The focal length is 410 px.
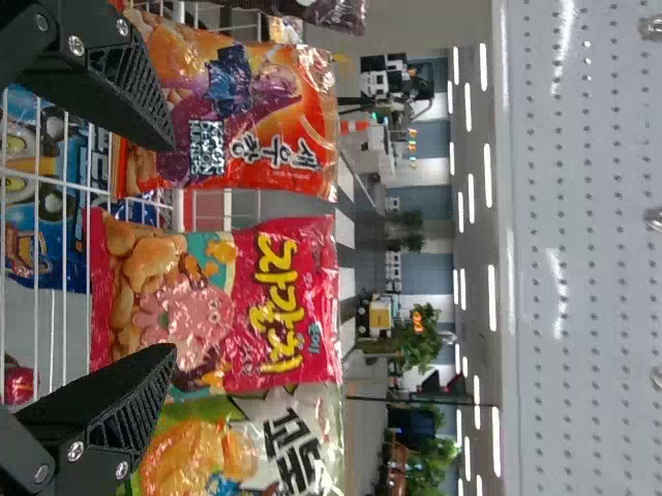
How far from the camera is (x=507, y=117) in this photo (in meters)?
0.39

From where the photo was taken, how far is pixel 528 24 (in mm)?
388

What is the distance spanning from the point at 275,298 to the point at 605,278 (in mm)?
303

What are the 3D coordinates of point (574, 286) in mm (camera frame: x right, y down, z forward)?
(220, 38, 373)

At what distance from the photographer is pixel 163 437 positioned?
33.8 cm

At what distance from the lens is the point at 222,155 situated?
376 mm

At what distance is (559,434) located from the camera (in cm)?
37.2

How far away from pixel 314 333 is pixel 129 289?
0.17 meters

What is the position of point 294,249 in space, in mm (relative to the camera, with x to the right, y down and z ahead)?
(-40, 4, 401)

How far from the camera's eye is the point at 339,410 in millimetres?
430

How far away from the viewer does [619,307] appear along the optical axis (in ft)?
1.20

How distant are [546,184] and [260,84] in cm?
28.6

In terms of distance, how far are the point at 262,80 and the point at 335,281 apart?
0.21 metres

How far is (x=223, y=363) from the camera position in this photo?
355 millimetres

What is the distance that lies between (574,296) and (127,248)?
397 millimetres

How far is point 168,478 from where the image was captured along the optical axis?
32.4 cm

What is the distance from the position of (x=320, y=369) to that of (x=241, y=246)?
0.14 metres

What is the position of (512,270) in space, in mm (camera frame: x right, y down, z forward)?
(167, 23, 383)
